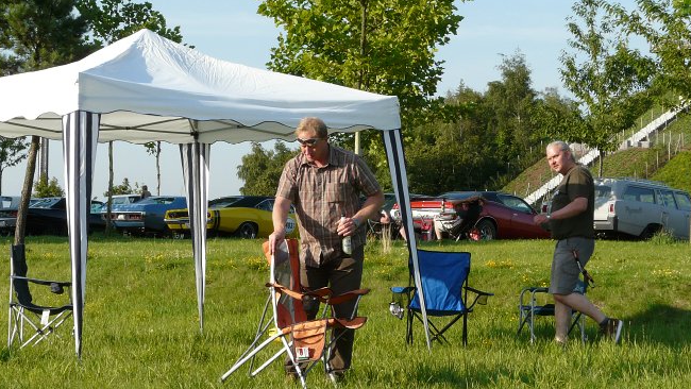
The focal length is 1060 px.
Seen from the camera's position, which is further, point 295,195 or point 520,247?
point 520,247

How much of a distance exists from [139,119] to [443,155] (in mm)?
40840

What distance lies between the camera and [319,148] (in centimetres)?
713

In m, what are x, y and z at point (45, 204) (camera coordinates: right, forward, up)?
(-8.37, 29.57, -0.28)

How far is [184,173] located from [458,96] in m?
53.3

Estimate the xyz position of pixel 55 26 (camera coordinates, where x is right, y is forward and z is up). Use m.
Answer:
(-7.76, 28.46, 4.51)

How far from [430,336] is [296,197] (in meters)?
2.61

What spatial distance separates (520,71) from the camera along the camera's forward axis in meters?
66.9

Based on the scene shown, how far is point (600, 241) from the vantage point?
21.4 metres

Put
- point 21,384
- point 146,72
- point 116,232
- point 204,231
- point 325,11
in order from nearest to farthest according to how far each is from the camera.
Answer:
point 21,384
point 146,72
point 204,231
point 325,11
point 116,232

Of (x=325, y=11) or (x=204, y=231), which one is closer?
(x=204, y=231)

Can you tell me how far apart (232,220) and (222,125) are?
50.8ft

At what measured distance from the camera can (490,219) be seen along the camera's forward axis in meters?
24.7

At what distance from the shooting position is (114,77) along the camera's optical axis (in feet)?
28.0

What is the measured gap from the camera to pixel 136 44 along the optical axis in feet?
31.2

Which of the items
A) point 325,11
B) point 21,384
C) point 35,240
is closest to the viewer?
point 21,384

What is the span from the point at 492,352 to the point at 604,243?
12516 millimetres

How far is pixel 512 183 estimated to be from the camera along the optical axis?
52290 mm

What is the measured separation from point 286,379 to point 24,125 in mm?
5074

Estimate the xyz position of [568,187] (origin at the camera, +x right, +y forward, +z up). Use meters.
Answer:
(1.88, 8.95, 0.06)

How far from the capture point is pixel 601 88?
31.5 meters

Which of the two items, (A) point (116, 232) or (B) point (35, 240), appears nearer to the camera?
(B) point (35, 240)

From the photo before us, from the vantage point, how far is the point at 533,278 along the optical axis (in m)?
13.2
